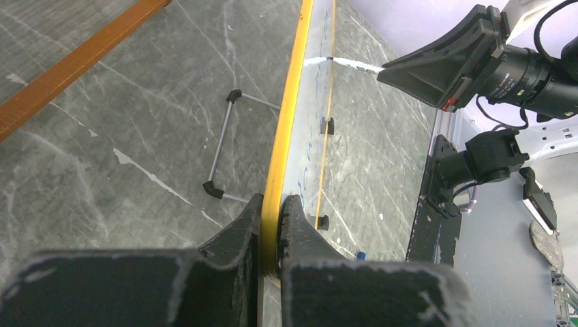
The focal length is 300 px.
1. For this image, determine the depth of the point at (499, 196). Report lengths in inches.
29.3
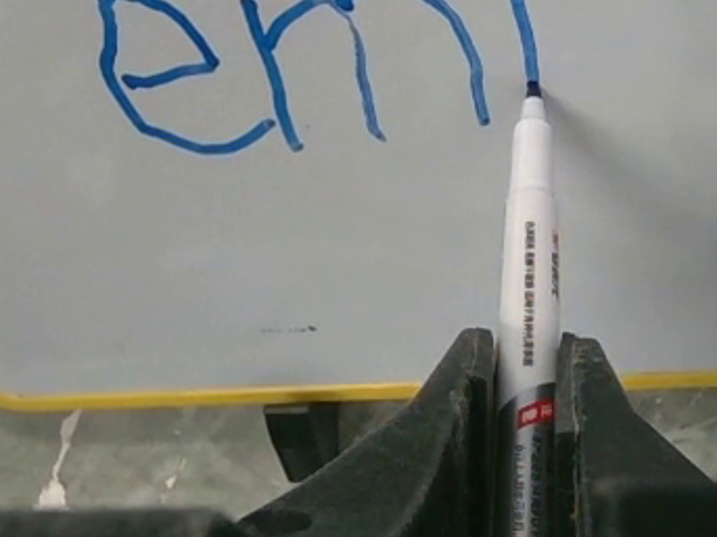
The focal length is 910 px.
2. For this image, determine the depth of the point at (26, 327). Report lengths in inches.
10.4
